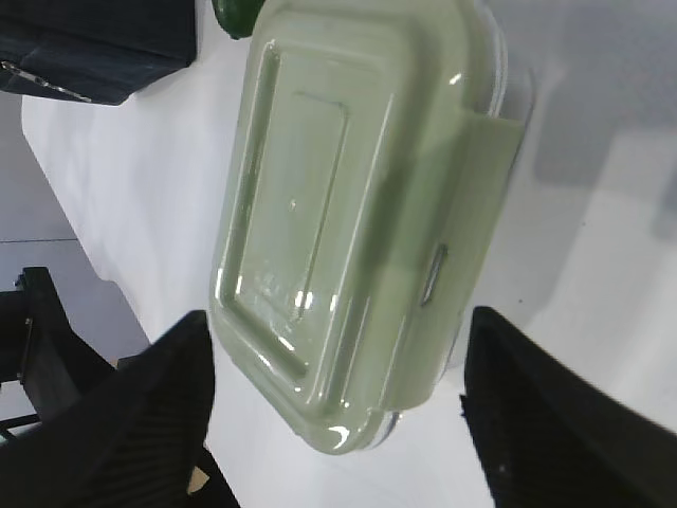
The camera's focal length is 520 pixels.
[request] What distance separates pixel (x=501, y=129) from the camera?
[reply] 136 mm
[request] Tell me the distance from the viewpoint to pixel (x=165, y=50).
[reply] 338 mm
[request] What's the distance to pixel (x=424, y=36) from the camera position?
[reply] 133 mm
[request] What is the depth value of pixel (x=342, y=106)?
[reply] 154 mm
